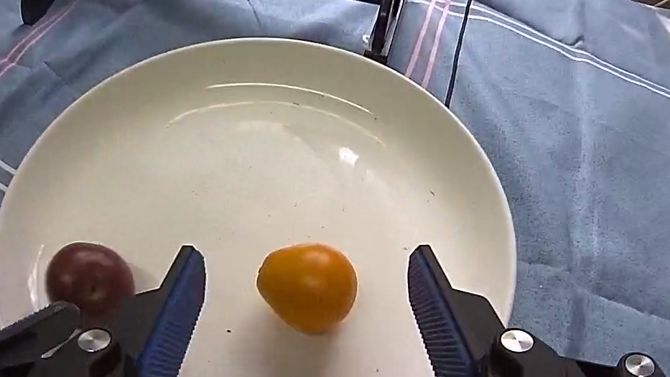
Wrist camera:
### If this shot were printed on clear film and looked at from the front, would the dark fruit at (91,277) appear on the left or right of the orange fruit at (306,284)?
Left.

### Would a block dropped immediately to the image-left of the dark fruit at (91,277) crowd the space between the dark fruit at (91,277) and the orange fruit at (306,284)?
No.

